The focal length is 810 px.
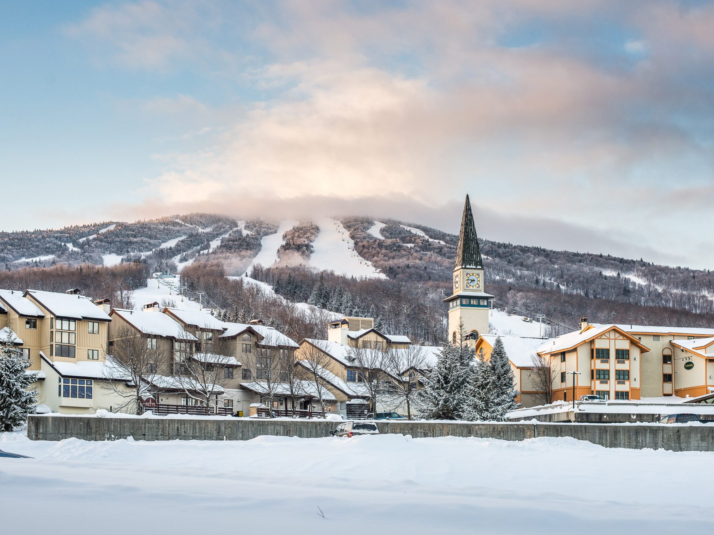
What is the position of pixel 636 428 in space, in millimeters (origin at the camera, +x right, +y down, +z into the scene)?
(15709, 9088, 45146)

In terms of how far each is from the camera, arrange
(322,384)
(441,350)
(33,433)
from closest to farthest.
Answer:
(33,433)
(441,350)
(322,384)

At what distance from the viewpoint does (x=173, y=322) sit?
3099 inches

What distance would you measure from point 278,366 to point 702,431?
42.0 m

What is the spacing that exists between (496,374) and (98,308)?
3577cm

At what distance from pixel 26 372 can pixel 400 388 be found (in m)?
33.1

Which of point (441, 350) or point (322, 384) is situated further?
point (322, 384)

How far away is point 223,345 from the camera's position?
257 ft

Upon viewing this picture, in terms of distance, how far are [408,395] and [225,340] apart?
64.0 feet

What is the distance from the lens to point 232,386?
249 ft

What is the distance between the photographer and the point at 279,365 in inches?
3069

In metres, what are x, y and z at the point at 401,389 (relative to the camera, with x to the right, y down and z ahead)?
(4.20, 11.51, 75.78)

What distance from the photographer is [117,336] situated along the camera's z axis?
73991 mm

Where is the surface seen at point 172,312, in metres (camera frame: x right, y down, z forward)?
(-18.21, 4.40, 80.10)

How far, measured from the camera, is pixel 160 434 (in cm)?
4366

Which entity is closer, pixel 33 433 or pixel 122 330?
pixel 33 433

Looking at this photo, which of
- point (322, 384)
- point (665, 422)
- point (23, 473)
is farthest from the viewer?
point (322, 384)

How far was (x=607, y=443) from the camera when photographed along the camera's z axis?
4478cm

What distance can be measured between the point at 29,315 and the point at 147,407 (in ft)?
41.1

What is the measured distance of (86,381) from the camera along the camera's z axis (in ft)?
216

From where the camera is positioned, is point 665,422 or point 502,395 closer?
point 665,422

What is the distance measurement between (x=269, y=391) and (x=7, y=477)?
54.5 meters

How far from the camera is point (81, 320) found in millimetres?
70025
